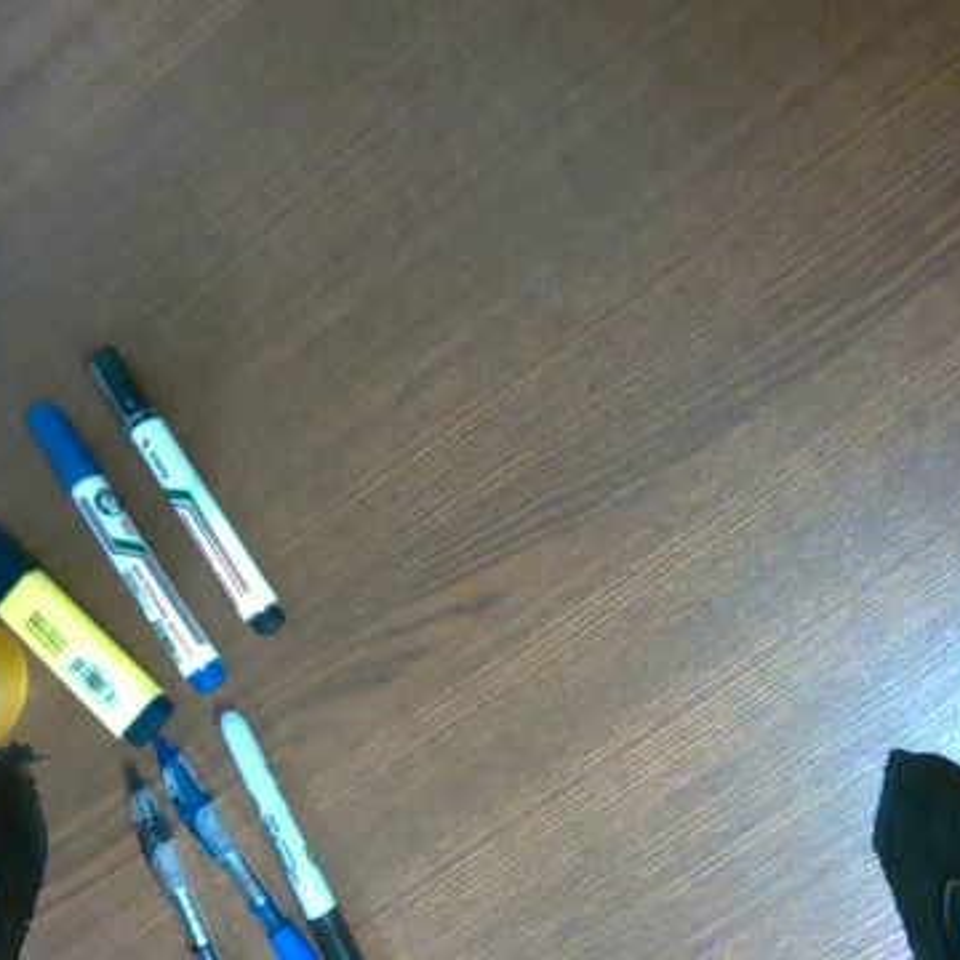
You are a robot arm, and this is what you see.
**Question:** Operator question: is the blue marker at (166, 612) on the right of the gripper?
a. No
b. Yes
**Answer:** a

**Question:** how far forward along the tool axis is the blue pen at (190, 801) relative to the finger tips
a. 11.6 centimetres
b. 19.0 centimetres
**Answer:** b

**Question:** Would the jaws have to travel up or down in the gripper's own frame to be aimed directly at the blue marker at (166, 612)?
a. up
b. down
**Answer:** b

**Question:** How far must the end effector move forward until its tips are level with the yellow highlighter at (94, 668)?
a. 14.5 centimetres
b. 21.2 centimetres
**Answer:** b

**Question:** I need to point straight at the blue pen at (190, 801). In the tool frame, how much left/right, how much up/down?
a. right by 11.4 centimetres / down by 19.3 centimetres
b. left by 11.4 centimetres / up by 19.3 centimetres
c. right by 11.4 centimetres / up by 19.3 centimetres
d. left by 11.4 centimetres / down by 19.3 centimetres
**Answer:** d

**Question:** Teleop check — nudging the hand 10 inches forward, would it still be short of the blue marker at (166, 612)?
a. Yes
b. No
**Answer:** b

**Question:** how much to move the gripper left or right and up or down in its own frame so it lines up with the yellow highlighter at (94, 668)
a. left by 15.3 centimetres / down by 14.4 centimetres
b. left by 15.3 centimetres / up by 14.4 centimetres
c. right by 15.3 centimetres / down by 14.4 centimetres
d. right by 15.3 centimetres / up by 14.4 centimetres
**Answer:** a

